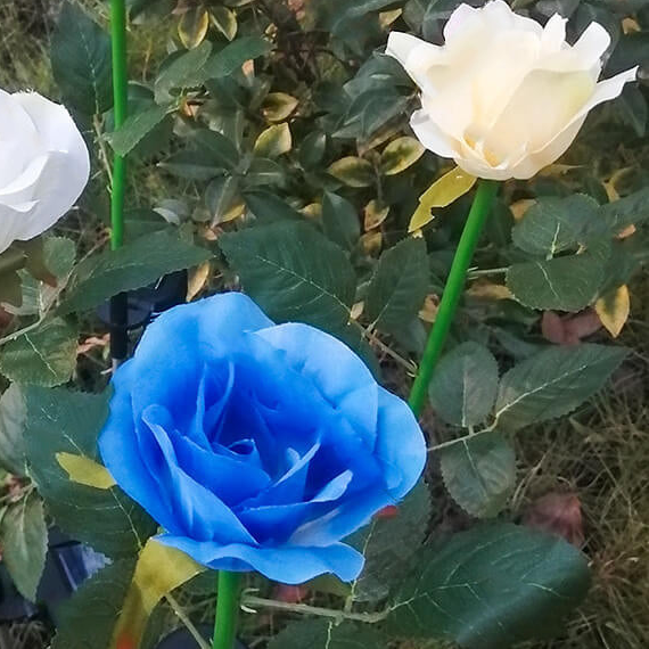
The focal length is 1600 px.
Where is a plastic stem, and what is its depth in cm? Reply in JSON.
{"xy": [118, 159], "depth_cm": 72.0}
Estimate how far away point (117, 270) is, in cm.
62.6
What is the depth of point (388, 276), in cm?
64.6
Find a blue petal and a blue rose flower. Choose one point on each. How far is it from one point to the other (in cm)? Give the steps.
Blue petal: at (272, 559), depth: about 45.0 cm
Blue rose flower: at (256, 441), depth: about 47.6 cm
Difference in the image plane: about 3.0 cm
Depth difference = 47.6 - 45.0 = 2.6 cm
Straight-line distance = sqrt(difference in the image plane^2 + depth difference^2) = sqrt(3.0^2 + 2.6^2) = 4.0 cm
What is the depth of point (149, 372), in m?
0.470
